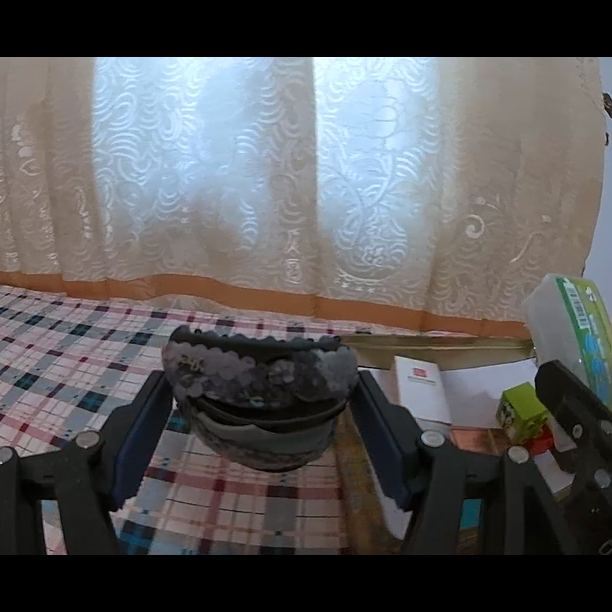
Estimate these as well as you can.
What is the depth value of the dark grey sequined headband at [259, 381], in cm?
Around 9.6cm.
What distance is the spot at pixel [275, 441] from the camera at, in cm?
Around 8.5cm.
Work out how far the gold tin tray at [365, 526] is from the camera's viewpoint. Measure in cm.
Around 13.6cm.
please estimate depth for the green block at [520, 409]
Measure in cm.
Around 20.1cm.
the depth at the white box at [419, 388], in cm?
Around 22.0cm.
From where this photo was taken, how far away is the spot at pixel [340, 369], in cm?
Around 10.8cm.
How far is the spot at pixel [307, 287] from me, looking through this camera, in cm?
Around 38.7cm.
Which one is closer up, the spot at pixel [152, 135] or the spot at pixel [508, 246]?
The spot at pixel [152, 135].
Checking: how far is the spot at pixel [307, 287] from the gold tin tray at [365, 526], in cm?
Around 28.8cm.
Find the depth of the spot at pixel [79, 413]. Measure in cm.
Around 20.0cm.
